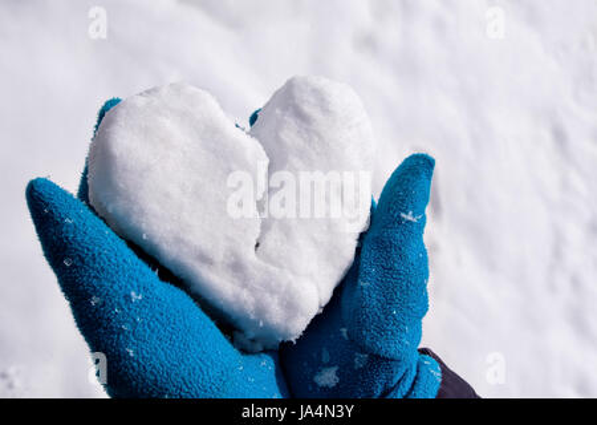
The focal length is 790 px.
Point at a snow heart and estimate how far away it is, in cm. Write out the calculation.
Pixel: (199, 189)
Opposite edges: (96, 136), (353, 247)
Apparent span = √((353 - 96)² + (247 - 136)²) = 280 px
True span ≈ 13.0 cm
Distance = focal length · true span / apparent span = 790 · 13.0 / 280 = 36.7 cm
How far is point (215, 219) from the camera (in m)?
0.36
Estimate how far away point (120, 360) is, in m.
0.35
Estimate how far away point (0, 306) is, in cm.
52.8
